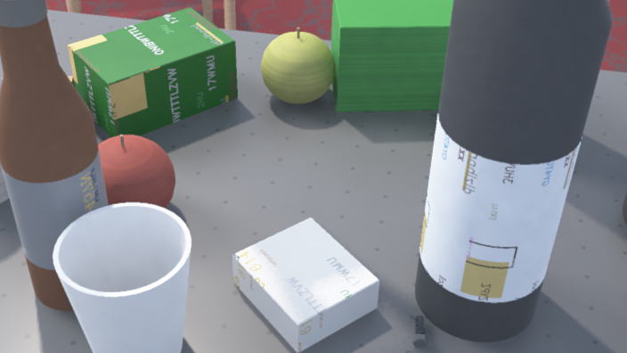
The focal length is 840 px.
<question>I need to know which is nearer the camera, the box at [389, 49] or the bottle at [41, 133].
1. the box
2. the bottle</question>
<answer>2.</answer>
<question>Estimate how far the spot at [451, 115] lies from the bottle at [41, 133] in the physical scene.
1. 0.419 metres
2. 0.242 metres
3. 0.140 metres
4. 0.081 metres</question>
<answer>2.</answer>
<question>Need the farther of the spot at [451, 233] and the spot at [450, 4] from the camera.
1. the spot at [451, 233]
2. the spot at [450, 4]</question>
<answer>2.</answer>
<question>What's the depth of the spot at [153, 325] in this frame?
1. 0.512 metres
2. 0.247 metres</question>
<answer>1.</answer>
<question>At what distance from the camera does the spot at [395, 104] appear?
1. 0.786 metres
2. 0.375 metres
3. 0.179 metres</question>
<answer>1.</answer>
